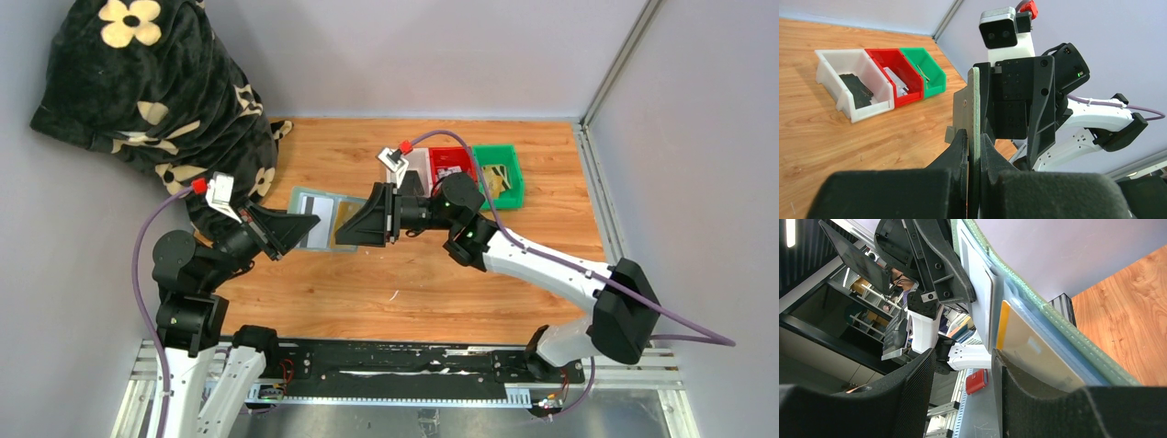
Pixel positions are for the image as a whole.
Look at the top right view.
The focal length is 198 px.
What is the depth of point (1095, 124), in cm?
41.5
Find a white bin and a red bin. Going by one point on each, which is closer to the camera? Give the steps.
White bin: pixel (852, 98), depth ≈ 44.0 cm
Red bin: pixel (899, 68), depth ≈ 65.5 cm
Compare the depths: 44.0 < 65.5
Closer: white bin
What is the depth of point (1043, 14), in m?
0.781
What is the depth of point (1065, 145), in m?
0.542
